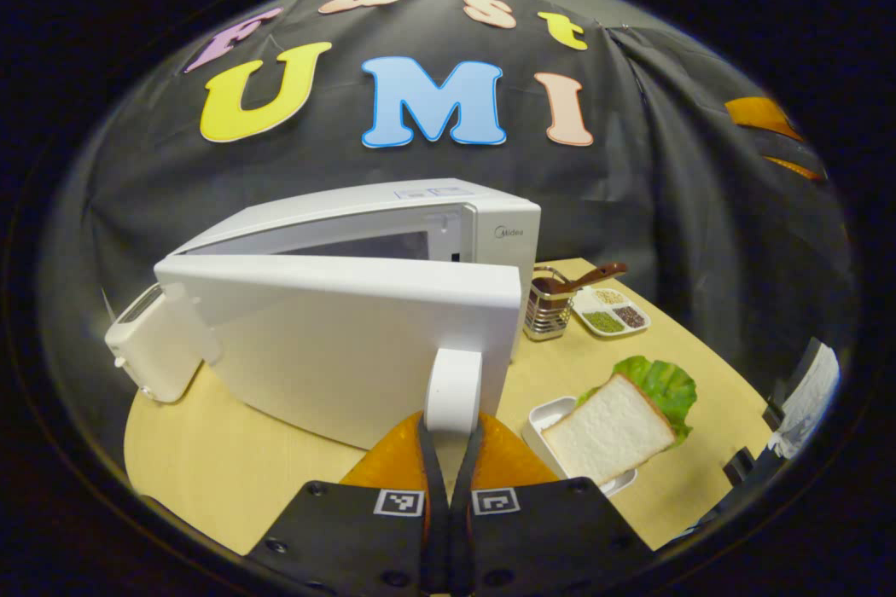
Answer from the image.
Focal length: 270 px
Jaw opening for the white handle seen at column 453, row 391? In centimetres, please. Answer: 2.5 cm
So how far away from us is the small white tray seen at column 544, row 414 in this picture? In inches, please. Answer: 11.7 in
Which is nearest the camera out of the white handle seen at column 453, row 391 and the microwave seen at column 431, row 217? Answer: The white handle
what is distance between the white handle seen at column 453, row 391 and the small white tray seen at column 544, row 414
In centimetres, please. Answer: 24.5 cm
